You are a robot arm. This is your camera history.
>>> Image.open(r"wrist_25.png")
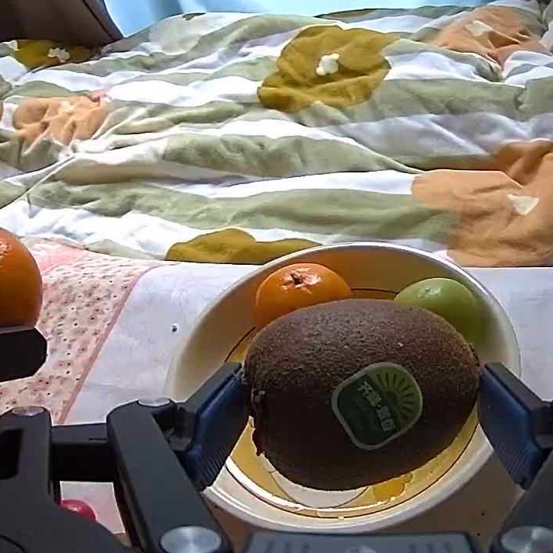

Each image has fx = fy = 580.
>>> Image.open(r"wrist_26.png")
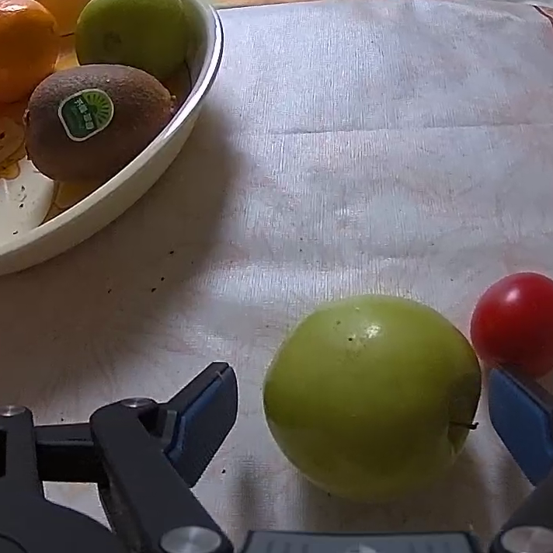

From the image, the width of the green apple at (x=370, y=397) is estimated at 1.8 inches.
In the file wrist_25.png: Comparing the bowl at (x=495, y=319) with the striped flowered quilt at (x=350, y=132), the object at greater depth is the striped flowered quilt.
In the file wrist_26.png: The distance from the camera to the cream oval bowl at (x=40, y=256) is 7.4 inches.
